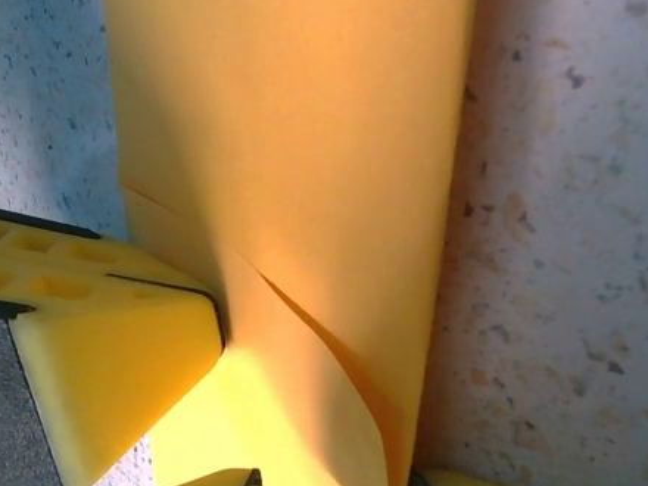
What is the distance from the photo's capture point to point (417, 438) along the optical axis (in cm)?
9.0

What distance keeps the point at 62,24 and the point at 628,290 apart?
5.45 inches

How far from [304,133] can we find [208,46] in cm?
2.7

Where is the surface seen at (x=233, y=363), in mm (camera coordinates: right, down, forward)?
(-19, 25, 120)

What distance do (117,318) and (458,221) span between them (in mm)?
61

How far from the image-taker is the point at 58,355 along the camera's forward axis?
0.091 metres

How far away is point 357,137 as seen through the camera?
0.083 meters

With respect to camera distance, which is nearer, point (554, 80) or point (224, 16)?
point (554, 80)

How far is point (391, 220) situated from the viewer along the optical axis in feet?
0.268

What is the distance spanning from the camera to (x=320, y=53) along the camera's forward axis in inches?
3.31

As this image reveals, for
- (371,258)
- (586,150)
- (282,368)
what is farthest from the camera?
(282,368)

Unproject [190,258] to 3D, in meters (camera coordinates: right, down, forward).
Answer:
(-0.028, 0.003, 0.123)

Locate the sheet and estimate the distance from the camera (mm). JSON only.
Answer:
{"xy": [296, 145], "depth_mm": 92}

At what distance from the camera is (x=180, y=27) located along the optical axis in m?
0.107

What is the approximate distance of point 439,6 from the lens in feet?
0.227

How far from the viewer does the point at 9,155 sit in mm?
194

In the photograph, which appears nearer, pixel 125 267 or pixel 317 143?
pixel 317 143
